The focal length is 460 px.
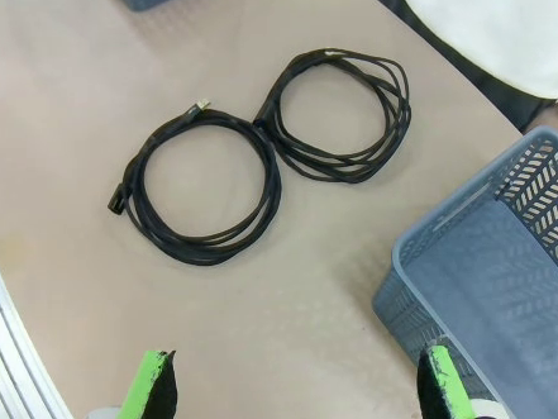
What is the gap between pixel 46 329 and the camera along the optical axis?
406 millimetres

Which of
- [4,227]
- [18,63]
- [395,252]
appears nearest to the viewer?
[395,252]

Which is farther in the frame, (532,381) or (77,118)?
(77,118)

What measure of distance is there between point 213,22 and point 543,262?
20.15 inches

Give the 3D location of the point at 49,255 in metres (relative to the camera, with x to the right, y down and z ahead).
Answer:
(-0.242, 0.046, 0.439)

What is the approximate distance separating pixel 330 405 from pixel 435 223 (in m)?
0.188

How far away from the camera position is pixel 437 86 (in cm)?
54.7

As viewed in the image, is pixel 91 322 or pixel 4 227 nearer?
pixel 91 322

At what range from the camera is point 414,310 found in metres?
0.335

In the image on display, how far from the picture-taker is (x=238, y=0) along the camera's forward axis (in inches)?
23.72

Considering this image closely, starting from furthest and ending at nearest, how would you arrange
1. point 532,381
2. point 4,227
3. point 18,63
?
point 18,63, point 4,227, point 532,381

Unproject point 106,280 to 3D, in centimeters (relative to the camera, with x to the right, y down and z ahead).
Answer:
(-17.2, 6.9, 43.1)

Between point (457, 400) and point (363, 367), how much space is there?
0.319 metres

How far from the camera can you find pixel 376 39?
57.7cm

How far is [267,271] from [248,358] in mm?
87

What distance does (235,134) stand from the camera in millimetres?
505

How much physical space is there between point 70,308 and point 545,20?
626mm

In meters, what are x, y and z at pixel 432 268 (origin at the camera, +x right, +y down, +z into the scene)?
(0.155, 0.060, 0.443)

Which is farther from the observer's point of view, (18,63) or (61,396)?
(18,63)

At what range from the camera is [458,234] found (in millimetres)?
460

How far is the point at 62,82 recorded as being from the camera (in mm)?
535

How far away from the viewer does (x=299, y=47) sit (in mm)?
565

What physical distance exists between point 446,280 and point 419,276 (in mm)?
29
